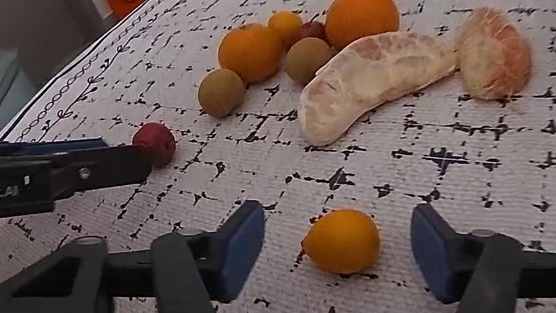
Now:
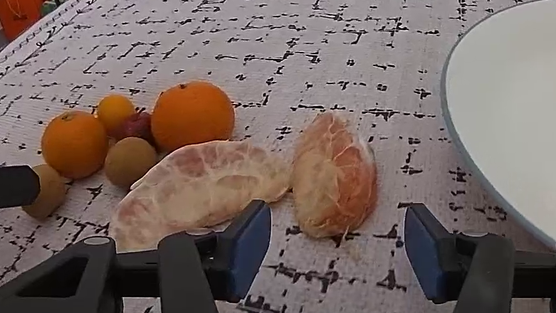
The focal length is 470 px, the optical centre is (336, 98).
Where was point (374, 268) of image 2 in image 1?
[538, 119]
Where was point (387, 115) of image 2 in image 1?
[529, 12]
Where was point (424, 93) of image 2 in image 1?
out of view
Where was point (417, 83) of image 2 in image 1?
out of view
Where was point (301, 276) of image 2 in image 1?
[476, 130]
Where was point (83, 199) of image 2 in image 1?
[262, 97]
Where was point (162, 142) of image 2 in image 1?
[335, 40]
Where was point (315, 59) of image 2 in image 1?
out of view
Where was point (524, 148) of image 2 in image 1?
out of view
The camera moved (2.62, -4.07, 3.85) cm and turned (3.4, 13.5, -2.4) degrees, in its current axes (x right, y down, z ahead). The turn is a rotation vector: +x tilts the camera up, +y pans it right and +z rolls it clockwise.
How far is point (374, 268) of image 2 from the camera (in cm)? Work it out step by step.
Match in image 1: (538, 119)
Lens distortion: too large to triangulate
Depth by eye ≈ 17.1 cm
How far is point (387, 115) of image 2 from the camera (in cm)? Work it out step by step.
Match in image 1: (529, 12)
Lens distortion: too large to triangulate
Depth by eye ≈ 24.5 cm
